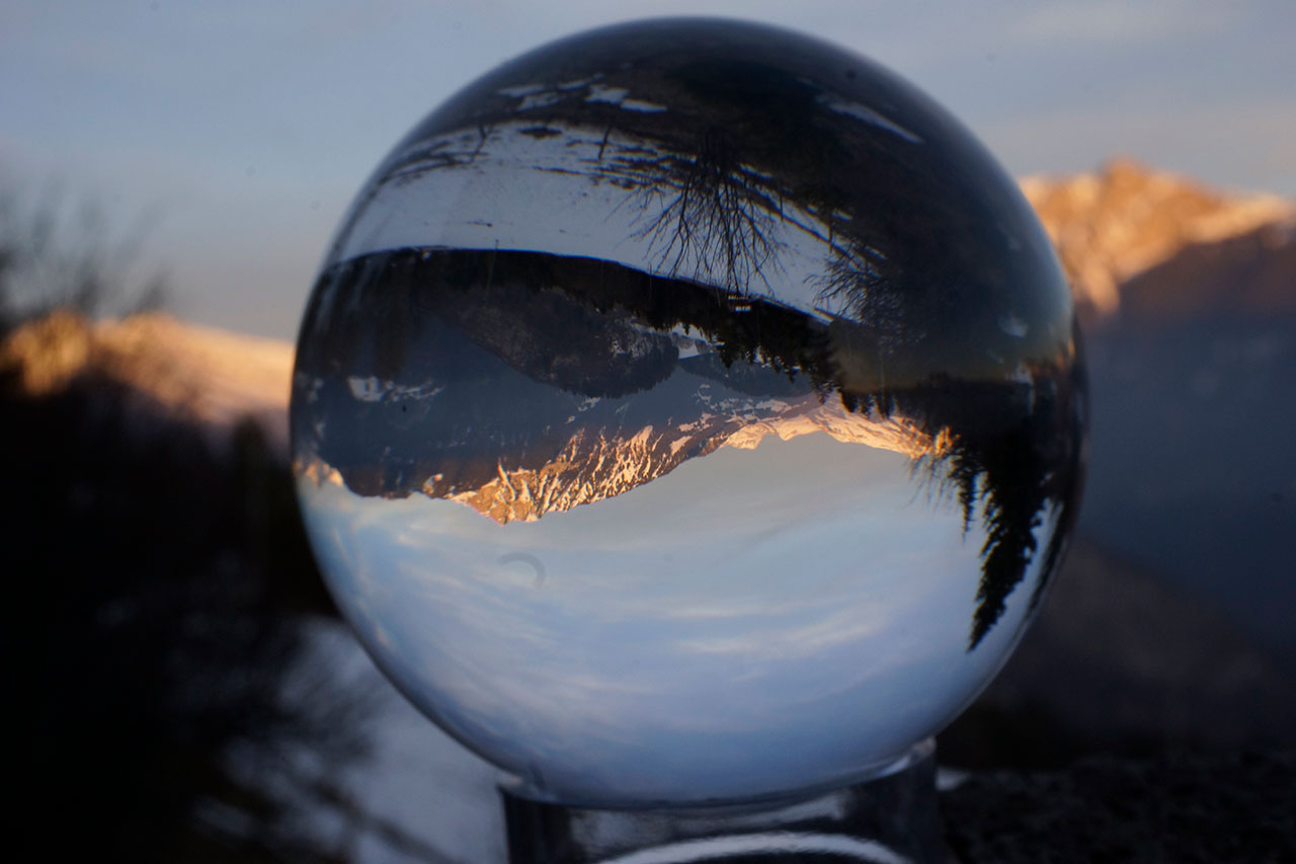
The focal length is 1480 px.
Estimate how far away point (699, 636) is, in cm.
13.5
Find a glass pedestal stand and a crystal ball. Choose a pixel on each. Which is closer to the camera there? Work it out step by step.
Glass pedestal stand: pixel (745, 832), depth ≈ 15.5 cm
Crystal ball: pixel (687, 415), depth ≈ 13.3 cm
Depths: 13.3 < 15.5
Answer: crystal ball
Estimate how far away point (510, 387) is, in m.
0.14
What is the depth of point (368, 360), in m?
0.15
